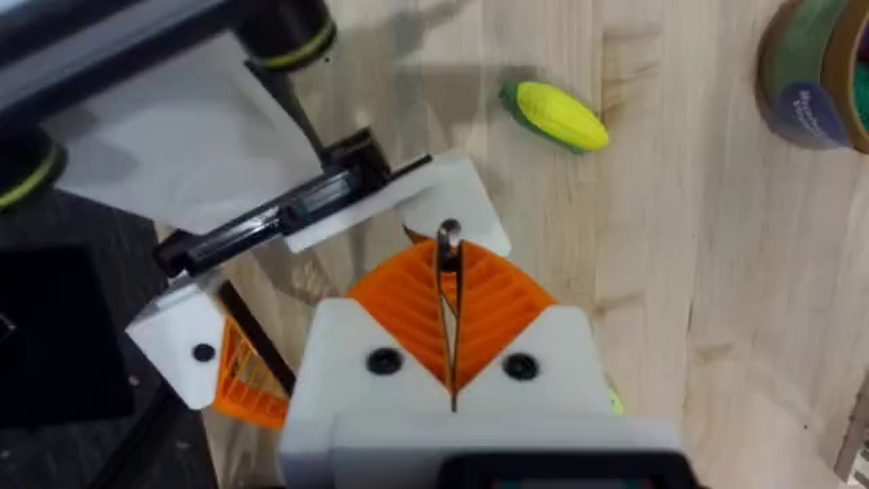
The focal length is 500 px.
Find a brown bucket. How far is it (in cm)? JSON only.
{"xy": [815, 68], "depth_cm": 32.9}
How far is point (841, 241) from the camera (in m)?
0.446
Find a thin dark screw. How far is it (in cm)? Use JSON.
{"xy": [446, 243], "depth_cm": 19.0}
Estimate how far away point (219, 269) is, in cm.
24.4
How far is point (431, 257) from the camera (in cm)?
18.4
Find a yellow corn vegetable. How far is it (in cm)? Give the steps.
Pixel: (557, 116)
Edge pixels: (502, 86), (607, 141)
Span in pixels = √((607 − 502)² + (141 − 86)²) = 119 px
True span ≈ 9.0 cm
Distance from the camera = focal length × true span / span in pixels = 500 × 9.0 / 119 = 37.8 cm
